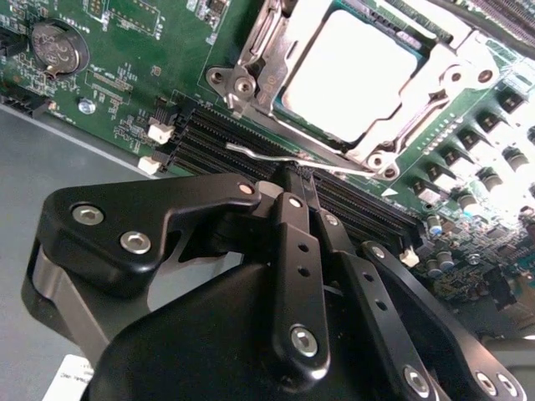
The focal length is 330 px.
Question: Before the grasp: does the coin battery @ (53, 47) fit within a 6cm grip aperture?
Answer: Yes

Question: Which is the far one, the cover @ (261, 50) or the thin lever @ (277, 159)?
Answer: thin lever

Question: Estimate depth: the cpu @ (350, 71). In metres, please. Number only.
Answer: 0.13

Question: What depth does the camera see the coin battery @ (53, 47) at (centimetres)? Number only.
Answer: 14

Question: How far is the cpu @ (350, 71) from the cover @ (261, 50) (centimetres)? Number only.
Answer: 4

